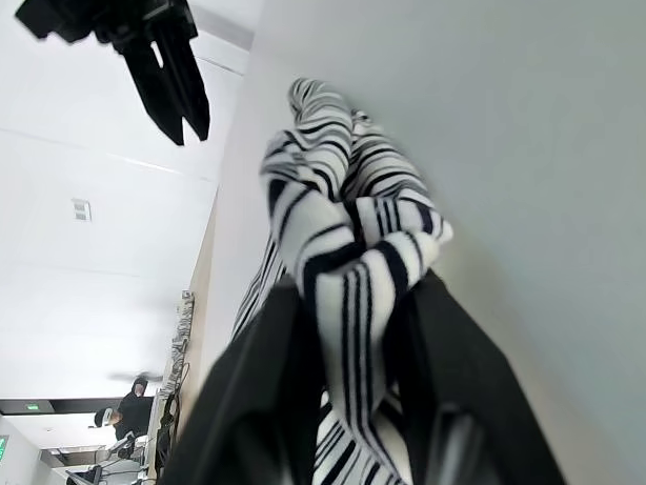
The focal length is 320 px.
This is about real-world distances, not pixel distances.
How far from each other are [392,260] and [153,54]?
31.1 centimetres

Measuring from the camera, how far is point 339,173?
0.335 ft

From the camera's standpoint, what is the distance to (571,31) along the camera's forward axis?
0.285ft

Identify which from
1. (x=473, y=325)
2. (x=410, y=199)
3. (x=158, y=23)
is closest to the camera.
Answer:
(x=473, y=325)

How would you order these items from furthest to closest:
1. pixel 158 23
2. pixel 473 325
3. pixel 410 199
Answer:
1. pixel 158 23
2. pixel 410 199
3. pixel 473 325

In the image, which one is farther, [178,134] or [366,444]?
[178,134]

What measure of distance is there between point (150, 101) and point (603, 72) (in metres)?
0.294

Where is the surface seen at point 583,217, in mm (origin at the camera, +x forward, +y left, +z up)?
(74, -62, 6)

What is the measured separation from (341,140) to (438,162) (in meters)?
0.034

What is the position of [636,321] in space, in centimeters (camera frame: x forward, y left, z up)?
(6.2, -6.5, -1.6)

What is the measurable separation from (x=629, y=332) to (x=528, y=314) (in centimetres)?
1.9

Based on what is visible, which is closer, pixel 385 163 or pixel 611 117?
pixel 611 117

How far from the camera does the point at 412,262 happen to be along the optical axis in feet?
0.219

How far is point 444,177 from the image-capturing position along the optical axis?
0.105 m

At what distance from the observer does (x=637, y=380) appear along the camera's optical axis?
6.0 centimetres

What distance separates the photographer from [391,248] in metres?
0.066

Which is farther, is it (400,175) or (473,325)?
(400,175)

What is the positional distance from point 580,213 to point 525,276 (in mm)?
19

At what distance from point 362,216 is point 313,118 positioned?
54 mm

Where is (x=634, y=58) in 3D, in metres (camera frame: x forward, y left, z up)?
(0.072, -0.074, 0.044)

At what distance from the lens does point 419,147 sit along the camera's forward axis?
0.120 m

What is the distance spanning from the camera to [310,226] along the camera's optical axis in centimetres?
7.0

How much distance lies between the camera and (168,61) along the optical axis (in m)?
0.268
